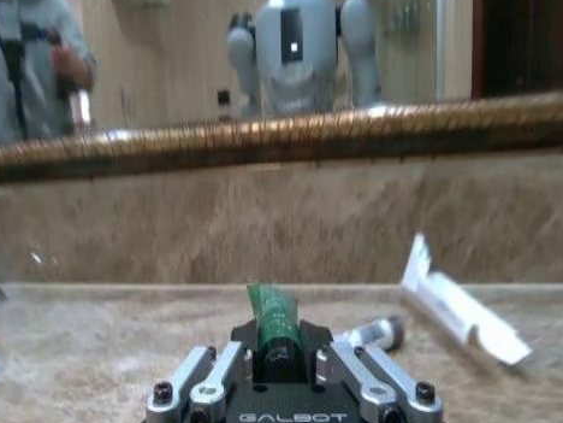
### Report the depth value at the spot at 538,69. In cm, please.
It's 136.6 centimetres away.

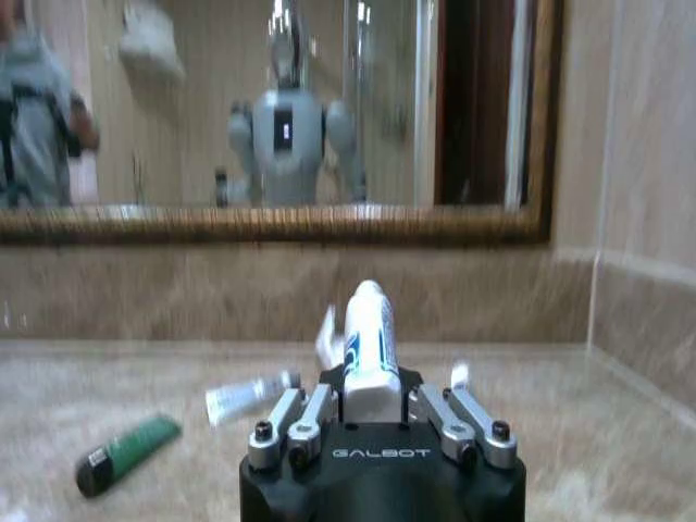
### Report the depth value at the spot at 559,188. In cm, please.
It's 58.6 centimetres away.

